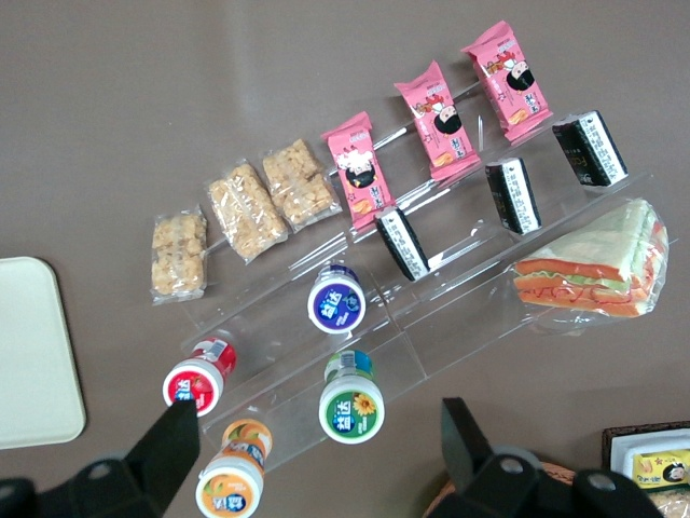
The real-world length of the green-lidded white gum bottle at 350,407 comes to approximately 8.9 cm.
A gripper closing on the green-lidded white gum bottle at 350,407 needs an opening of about 5.2 cm.
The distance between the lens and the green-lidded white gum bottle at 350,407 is 34.3 cm.
